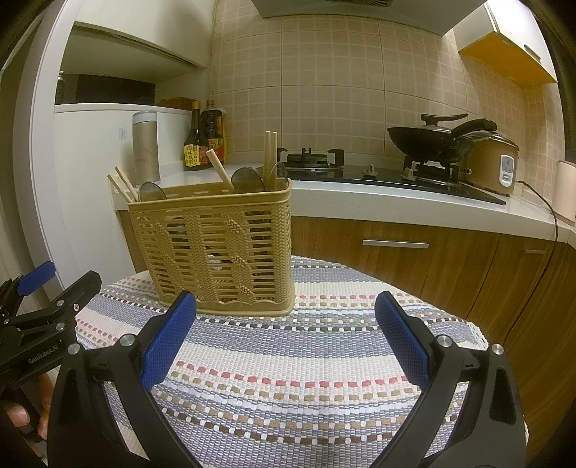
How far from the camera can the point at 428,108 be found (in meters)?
0.72

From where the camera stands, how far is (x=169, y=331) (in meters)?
0.07

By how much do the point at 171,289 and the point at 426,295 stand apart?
51.7 cm

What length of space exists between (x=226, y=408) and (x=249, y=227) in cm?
16.8

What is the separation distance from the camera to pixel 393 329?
0.08 metres

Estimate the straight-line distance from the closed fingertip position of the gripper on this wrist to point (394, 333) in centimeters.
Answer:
6.6

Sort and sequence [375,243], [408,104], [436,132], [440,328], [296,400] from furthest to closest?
[408,104] > [436,132] > [375,243] > [440,328] > [296,400]

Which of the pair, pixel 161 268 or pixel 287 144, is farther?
pixel 287 144

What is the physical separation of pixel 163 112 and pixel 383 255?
2.665 ft

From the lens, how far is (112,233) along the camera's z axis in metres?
0.48

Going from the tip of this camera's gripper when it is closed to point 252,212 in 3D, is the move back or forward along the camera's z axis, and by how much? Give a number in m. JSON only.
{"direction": "forward", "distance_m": 0.068}

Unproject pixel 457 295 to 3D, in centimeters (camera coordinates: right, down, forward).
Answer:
(43.2, 15.4, 42.2)

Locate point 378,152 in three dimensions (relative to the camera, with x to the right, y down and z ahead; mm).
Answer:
(393, -353, 854)

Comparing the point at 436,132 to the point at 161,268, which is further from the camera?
the point at 436,132

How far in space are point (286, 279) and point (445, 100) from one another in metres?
1.09

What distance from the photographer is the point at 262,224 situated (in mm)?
203

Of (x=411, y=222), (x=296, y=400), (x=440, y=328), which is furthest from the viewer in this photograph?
(x=411, y=222)

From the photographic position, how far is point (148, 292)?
0.28 m

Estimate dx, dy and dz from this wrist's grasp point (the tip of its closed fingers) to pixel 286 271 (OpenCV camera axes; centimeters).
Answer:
(-0.1, 0.3, 10.2)

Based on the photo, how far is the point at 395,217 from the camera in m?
0.37

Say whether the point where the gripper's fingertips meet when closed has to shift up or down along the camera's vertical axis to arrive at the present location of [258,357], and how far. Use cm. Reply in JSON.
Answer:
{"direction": "down", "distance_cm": 8.6}

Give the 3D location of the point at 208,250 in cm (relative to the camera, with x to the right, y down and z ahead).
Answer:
(-7.9, 1.6, 21.5)

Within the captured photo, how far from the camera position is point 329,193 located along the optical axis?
1.226 ft

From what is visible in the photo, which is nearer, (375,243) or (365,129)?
(375,243)

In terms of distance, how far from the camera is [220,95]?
2.819 ft

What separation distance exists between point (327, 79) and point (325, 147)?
0.32 m

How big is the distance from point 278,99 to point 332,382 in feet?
3.24
